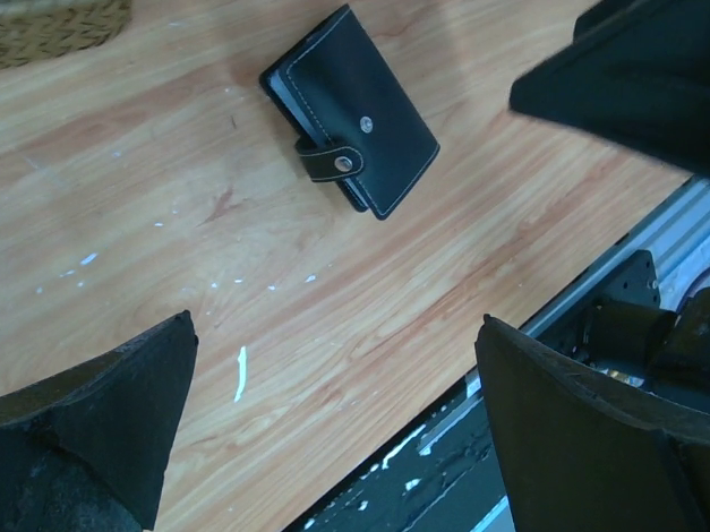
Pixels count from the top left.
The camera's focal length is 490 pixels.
- which nearer the surface at x=443, y=197 or the small black stitched card holder at x=351, y=112: The small black stitched card holder at x=351, y=112.
- which farther the surface at x=248, y=334 or the surface at x=613, y=123: The surface at x=248, y=334.
- 3D distance between the small black stitched card holder at x=351, y=112 and the surface at x=613, y=123: 14.5 cm.
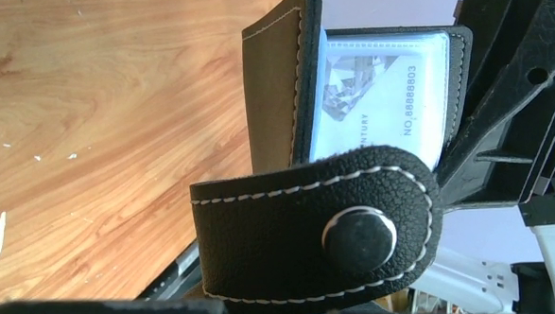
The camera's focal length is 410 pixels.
- which nearer the dark round snap stud at x=359, y=235 or the whitish credit card at x=374, y=95: The dark round snap stud.
- which farther the surface at x=284, y=122 or the surface at x=71, y=10: The surface at x=71, y=10.
- 3D distance between the whitish credit card at x=374, y=95 and the dark round snap stud at x=359, y=235: 7.6 cm.
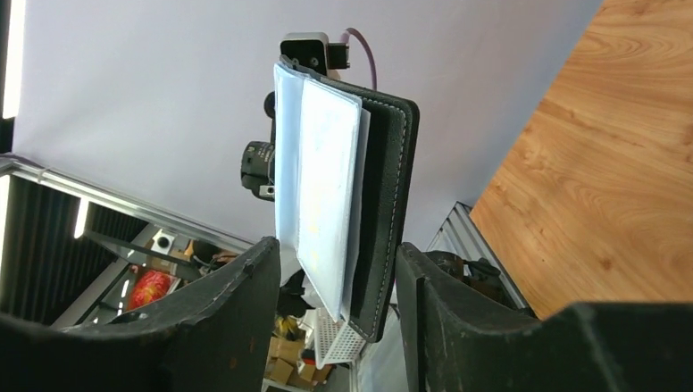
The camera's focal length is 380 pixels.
- which nearer the sleeve pages at x=322, y=192 or the surface at x=590, y=109: The sleeve pages at x=322, y=192.
- which farther the surface at x=18, y=213 or the surface at x=528, y=299: The surface at x=18, y=213.
- 3D distance between the sleeve pages at x=322, y=192 and the surface at x=528, y=299: 48.8 cm.
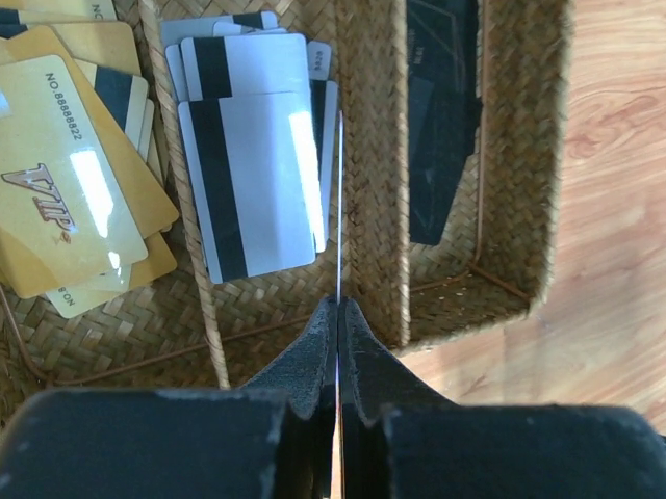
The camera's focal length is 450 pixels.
- which nearer the surface at x=500, y=80 or the surface at x=73, y=304: The surface at x=73, y=304.
- which farther the basket at x=518, y=156 or the surface at x=455, y=279: The surface at x=455, y=279.
- 3D distance between the surface at x=500, y=80 and the basket at x=518, y=156: 4.1 cm.
